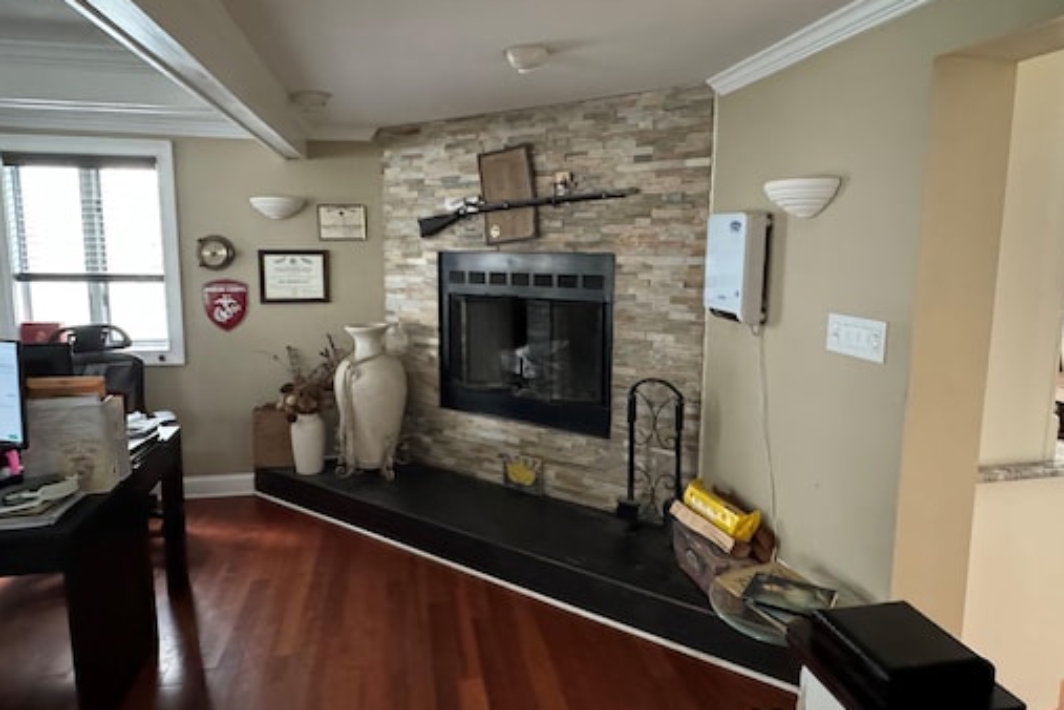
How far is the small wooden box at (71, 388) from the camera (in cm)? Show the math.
Edge pixels: (25, 387), (106, 386)
True size ≈ 26.6 cm
Apparent size = √((106 − 25)² + (387 − 386)²) = 81 px
Focal length ≈ 640 px
Depth = focal length × true size ÷ apparent size = 640 × 26.6 ÷ 81 = 210.2 cm
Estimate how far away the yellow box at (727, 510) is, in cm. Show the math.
Edge pixels: (683, 491), (757, 530)
True size ≈ 32.9 cm
Apparent size = √((757 − 683)² + (530 − 491)²) = 84 px
Depth = focal length × true size ÷ apparent size = 640 × 32.9 ÷ 84 = 250.7 cm
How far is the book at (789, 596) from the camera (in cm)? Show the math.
Edge pixels: (746, 585), (832, 606)
True size ≈ 30.0 cm
Apparent size = √((832 − 746)² + (606 − 585)²) = 89 px
Depth = focal length × true size ÷ apparent size = 640 × 30.0 ÷ 89 = 215.7 cm
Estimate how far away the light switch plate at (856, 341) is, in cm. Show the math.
Edge pixels: (825, 333), (886, 343)
True size ≈ 19.6 cm
Apparent size = √((886 − 825)² + (343 − 333)²) = 62 px
Depth = focal length × true size ÷ apparent size = 640 × 19.6 ÷ 62 = 202.3 cm
